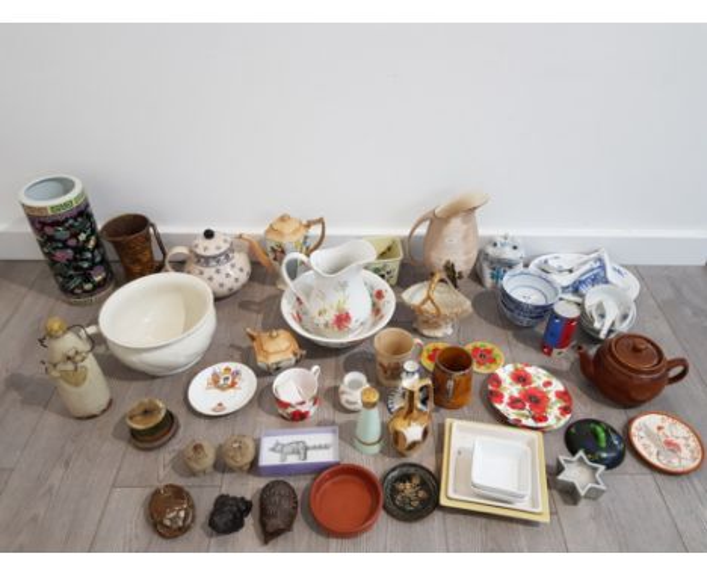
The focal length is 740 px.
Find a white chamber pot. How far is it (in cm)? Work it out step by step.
Location: (159, 322)
Endpoints: (89, 331), (215, 310)
Span in the image = sqrt((215 - 89)**2 + (331 - 310)**2) = 128 px
True span ~ 26.3 cm
Distance from the camera = focal length * true span / span in the image = 740 * 26.3 / 128 = 152.0 cm
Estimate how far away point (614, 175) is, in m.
1.680
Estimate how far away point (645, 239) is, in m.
1.762
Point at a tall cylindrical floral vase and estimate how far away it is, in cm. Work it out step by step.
Location: (68, 236)
Endpoints: (44, 177), (94, 299)
Span in the image = sqrt((94 - 44)**2 + (299 - 177)**2) = 132 px
True span ~ 29.0 cm
Distance from the camera = focal length * true span / span in the image = 740 * 29.0 / 132 = 162.6 cm
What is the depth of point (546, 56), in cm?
149.9
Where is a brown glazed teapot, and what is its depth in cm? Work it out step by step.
Location: (630, 369)
Endpoints: (580, 364), (686, 373)
Span in the image = sqrt((686 - 580)**2 + (373 - 364)**2) = 106 px
True span ~ 19.9 cm
Distance from the camera = focal length * true span / span in the image = 740 * 19.9 / 106 = 138.9 cm
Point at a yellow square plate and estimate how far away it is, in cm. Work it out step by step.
Location: (485, 505)
Endpoints: (444, 441), (549, 508)
Span in the image = sqrt((549 - 444)**2 + (508 - 441)**2) = 125 px
True span ~ 20.9 cm
Distance from the camera = focal length * true span / span in the image = 740 * 20.9 / 125 = 123.7 cm
